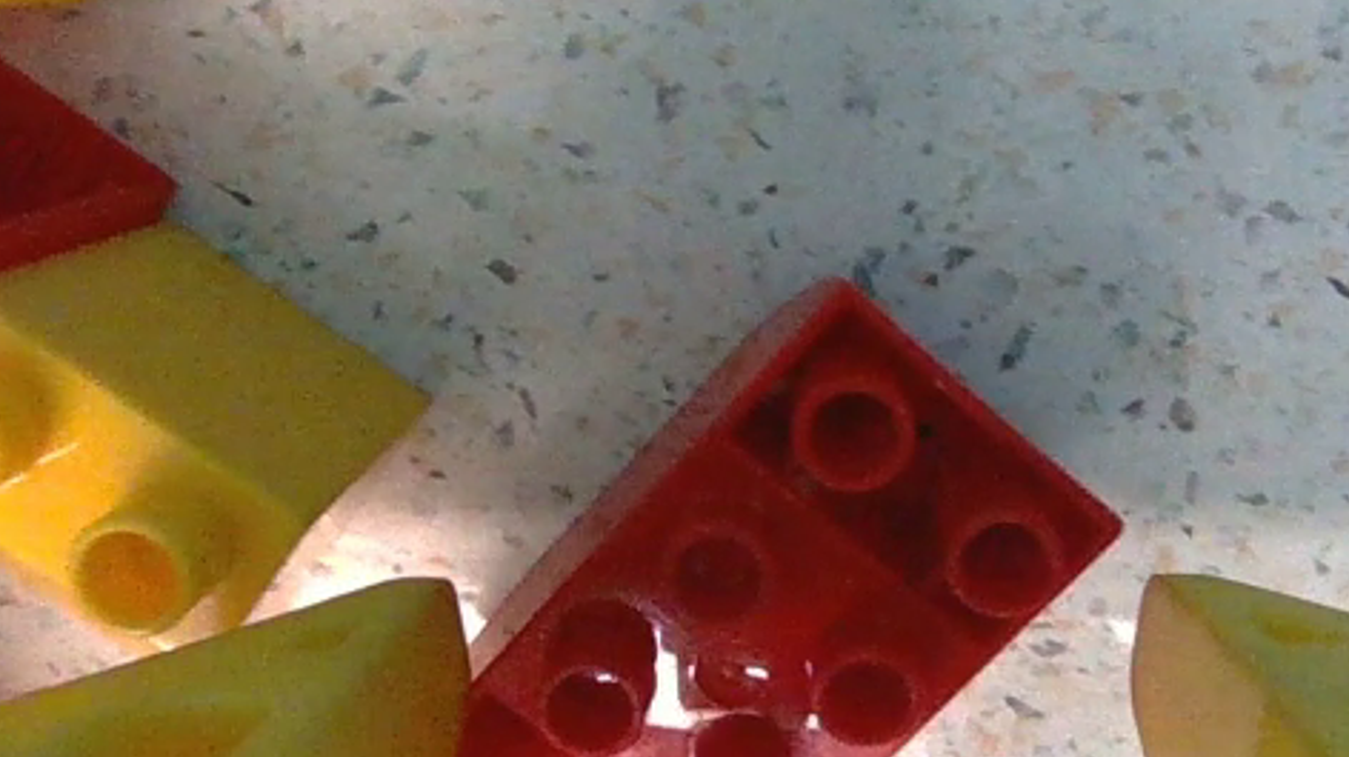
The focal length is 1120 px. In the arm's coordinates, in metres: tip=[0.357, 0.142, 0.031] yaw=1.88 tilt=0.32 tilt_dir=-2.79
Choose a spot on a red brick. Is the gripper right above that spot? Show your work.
Red brick: pixel (784, 624)
Where the gripper would land: (798, 635)
Gap right in the image ~ -0.001 m
Gap up in the image ~ 0.003 m
Image right, in the arm's axes = (cos(yaw), sin(yaw)) = (cos(1.88), sin(1.88)) = (-0.304, 0.953)
Image up, in the arm's axes = (-sin(yaw), cos(yaw)) = (-0.953, -0.304)
Move = gap right * image right + gap up * image up = -0.001 * (-0.304, 0.953) + 0.003 * (-0.953, -0.304) = (-0.003, -0.002) m
Goal = tip + move = (0.357, 0.142) + (-0.003, -0.002) = (0.354, 0.140) m
Length of the move = sqrt((-0.003)**2 + (-0.002)**2) = 0.004 m
Lined up (within 0.02 m)? 0.004 < 0.02, so yes
